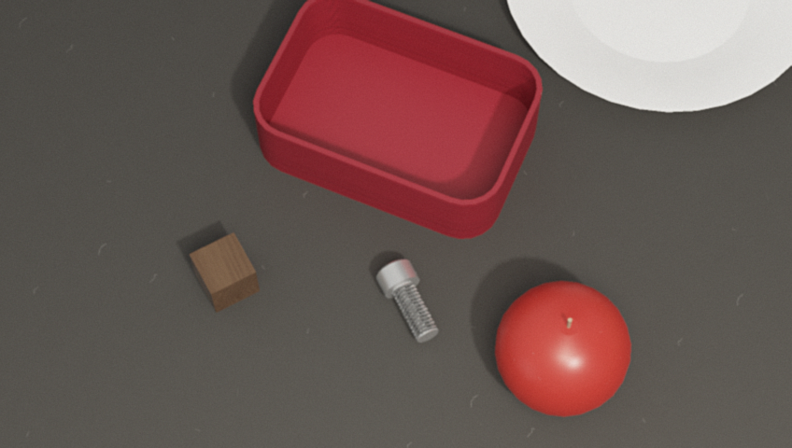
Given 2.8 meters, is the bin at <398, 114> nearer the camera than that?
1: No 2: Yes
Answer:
2: Yes
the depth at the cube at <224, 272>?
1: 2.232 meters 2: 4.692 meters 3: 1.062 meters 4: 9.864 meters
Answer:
3: 1.062 meters
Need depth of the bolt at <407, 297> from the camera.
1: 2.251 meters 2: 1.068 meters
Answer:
2: 1.068 meters
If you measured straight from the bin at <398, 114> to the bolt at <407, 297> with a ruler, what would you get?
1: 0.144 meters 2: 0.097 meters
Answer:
1: 0.144 meters
